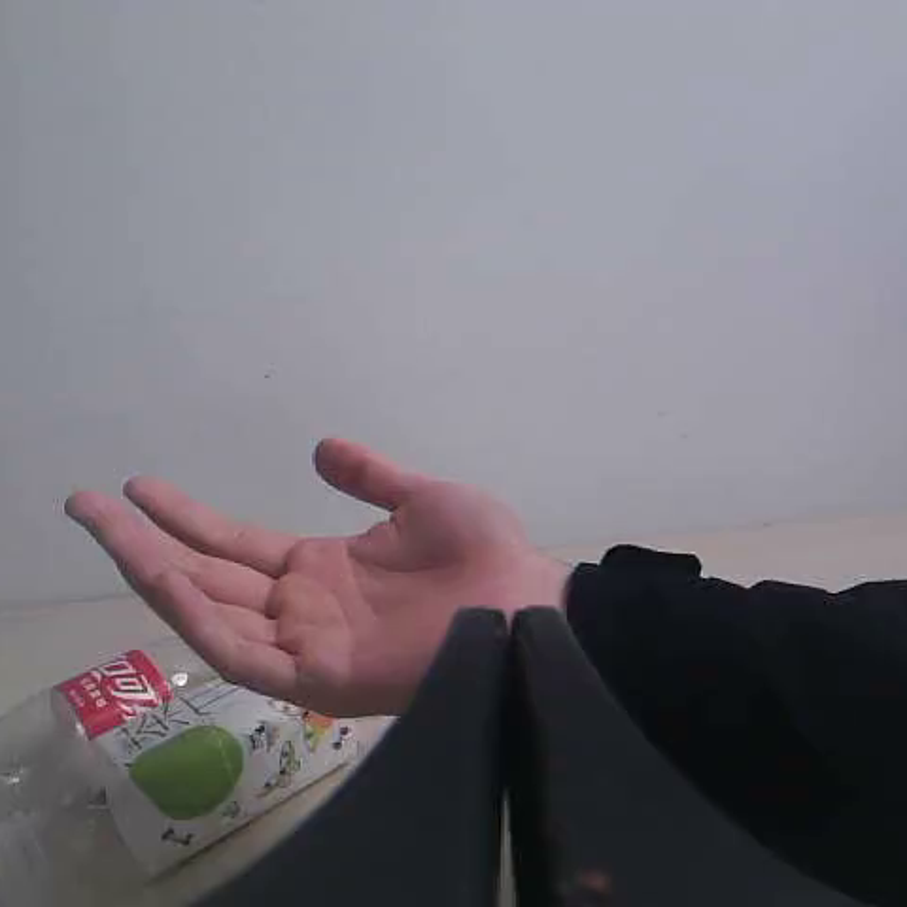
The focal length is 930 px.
- Assuming grippers parked at each side edge of the image and the closer one picks things up, will the right gripper pick up the bottle near (125, 766)?
- no
- Would the label near (110, 694) appear on the left or right if this photo were shown unmirrored?
- left
